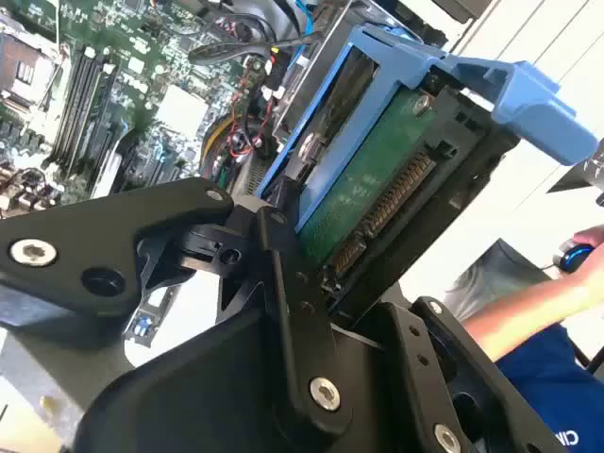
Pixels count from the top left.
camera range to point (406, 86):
11.0 cm.
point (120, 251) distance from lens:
7.4 cm.
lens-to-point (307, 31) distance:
29.8 cm.
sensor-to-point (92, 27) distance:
37.1 cm.
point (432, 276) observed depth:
56.2 cm.
